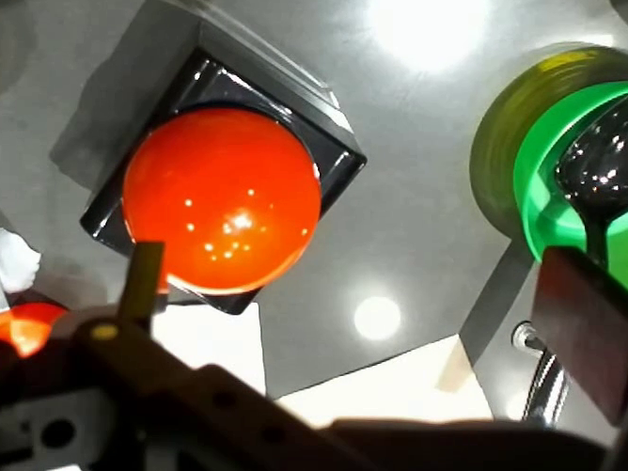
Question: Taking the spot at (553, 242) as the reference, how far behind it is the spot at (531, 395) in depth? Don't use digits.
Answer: eight centimetres

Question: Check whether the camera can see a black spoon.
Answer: yes

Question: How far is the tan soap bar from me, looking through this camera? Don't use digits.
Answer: not found

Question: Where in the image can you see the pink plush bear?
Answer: not in this picture

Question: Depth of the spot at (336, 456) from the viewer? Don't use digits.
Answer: eight centimetres

